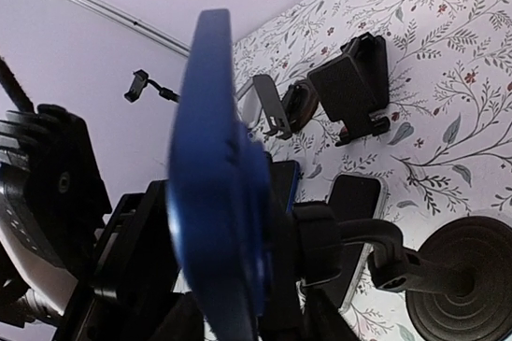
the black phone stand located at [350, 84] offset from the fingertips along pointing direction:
26.7 cm
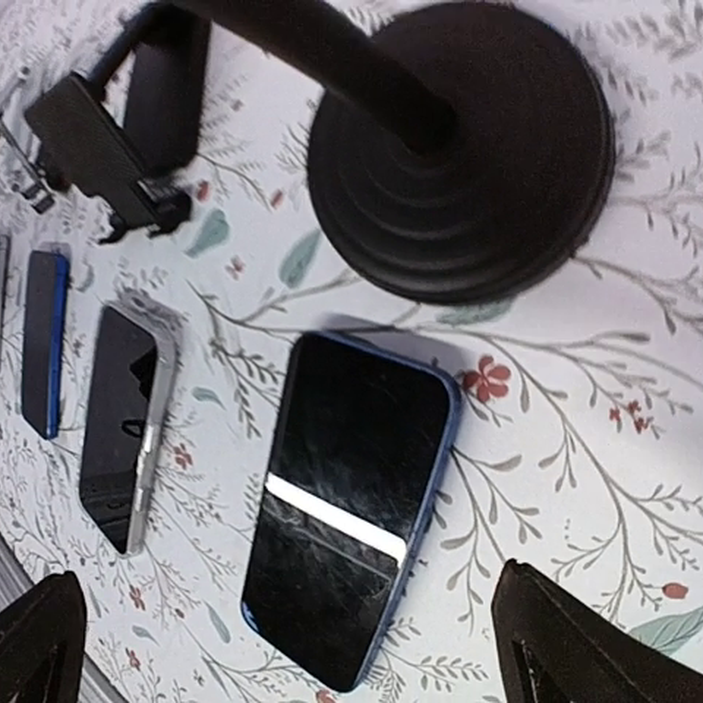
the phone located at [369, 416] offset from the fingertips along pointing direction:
8.2 cm
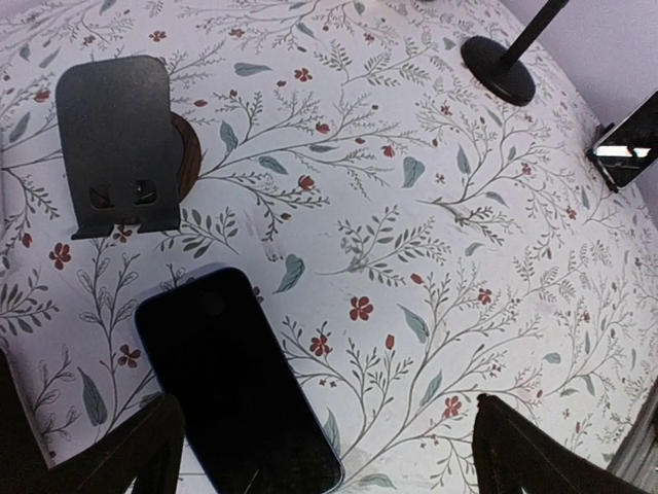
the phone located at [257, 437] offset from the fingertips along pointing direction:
4.4 cm
